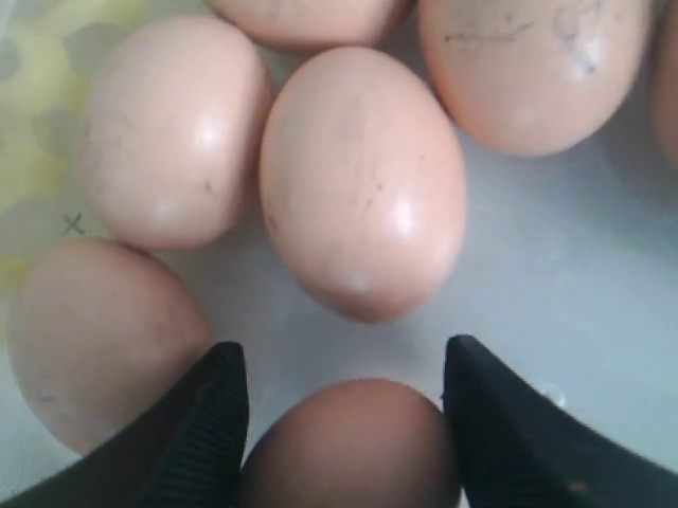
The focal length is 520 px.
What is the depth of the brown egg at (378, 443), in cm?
10.0
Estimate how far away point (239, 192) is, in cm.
11.4
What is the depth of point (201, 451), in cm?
8.7
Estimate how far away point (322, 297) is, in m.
0.11
